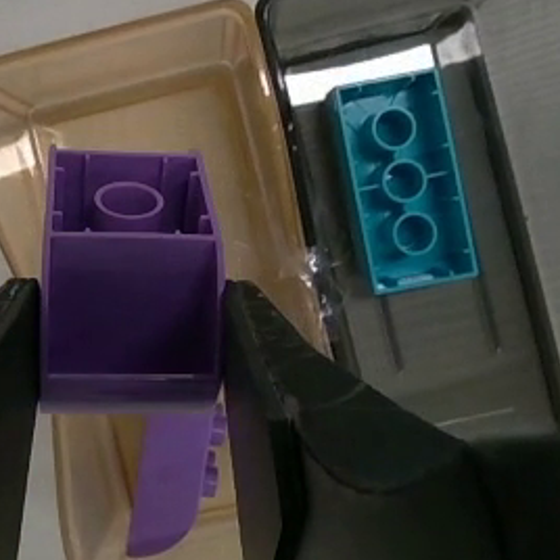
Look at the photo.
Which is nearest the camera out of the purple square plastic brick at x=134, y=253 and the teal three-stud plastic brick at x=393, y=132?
The closer one is the purple square plastic brick.
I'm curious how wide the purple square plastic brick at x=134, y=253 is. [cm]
I'd put it at 3.2 centimeters.
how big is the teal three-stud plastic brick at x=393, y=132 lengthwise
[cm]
I make the teal three-stud plastic brick at x=393, y=132 about 6.3 centimeters.
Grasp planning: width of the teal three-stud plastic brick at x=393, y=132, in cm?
I'd estimate 3.4 centimeters.
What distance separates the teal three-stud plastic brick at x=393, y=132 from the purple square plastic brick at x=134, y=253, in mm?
About 128 millimeters.
